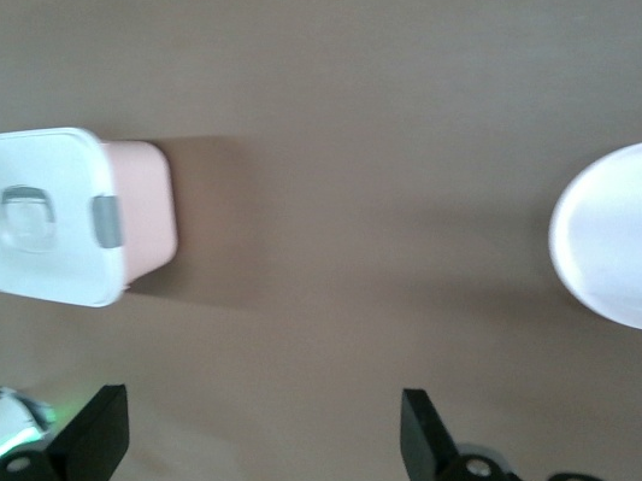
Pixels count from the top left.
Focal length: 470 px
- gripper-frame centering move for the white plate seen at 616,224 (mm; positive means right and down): +330, -30
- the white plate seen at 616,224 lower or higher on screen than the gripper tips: higher
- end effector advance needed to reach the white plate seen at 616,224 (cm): 30
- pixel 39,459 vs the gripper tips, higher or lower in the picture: lower
